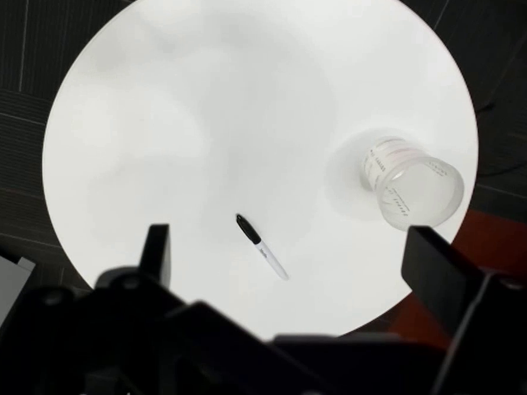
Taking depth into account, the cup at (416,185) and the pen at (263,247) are 23 centimetres apart.
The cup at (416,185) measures 12 centimetres across.
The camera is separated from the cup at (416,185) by 52 centimetres.
